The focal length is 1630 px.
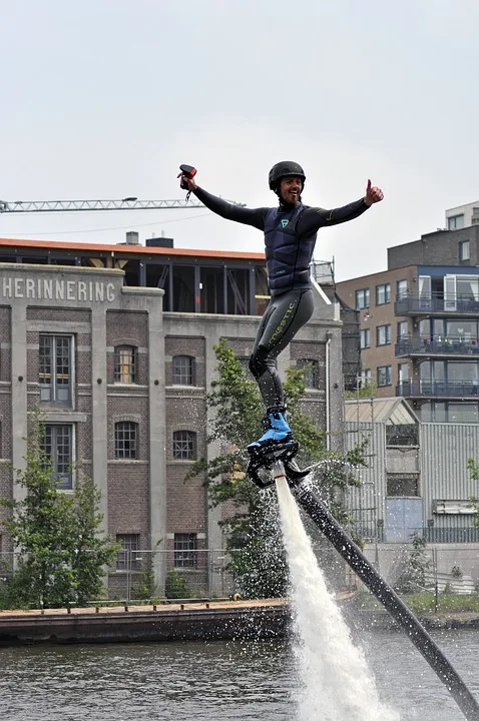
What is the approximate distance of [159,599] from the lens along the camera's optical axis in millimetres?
62000

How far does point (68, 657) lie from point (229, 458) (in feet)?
44.9

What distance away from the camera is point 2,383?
2522 inches

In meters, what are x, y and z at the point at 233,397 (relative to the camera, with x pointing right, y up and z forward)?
(-0.21, -1.36, 60.59)

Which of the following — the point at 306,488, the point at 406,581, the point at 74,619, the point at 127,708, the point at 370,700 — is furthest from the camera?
the point at 406,581

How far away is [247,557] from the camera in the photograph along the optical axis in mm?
58750

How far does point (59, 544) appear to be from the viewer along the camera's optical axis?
190 feet

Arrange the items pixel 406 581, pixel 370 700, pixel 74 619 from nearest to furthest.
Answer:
pixel 370 700 < pixel 74 619 < pixel 406 581

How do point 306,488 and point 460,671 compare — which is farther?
point 460,671

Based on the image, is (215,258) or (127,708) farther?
(215,258)

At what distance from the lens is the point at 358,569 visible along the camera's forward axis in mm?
17000

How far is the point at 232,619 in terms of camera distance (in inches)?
2127

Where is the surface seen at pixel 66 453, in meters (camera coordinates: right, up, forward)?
(-6.93, -3.72, 65.25)

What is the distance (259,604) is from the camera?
5456 cm

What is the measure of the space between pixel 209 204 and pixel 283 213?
31.6 inches

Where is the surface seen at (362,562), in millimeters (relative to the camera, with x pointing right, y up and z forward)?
(1277, -2101, 16938)

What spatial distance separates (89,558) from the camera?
191 ft

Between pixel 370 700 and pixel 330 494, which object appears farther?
pixel 330 494

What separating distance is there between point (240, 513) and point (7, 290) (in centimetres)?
1315

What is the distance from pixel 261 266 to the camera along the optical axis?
235 ft

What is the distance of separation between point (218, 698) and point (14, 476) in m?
26.7

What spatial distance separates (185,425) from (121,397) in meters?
2.96

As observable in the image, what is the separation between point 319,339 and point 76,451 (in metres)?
12.1
